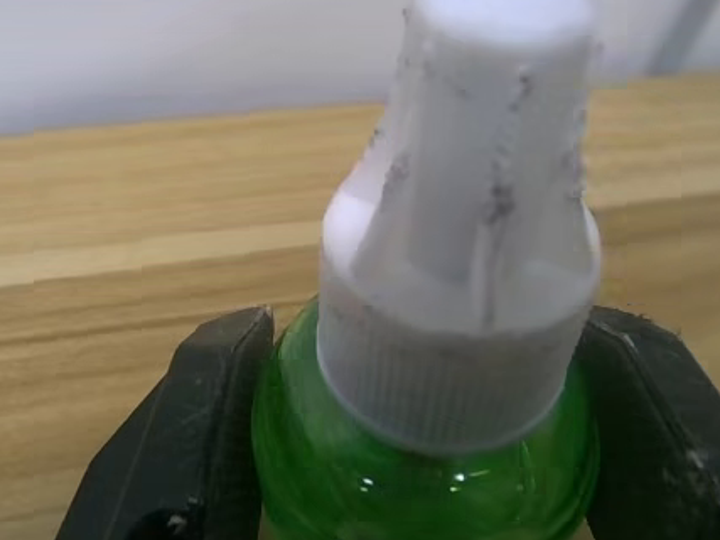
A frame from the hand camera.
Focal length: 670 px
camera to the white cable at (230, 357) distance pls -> I don't see a white cable.
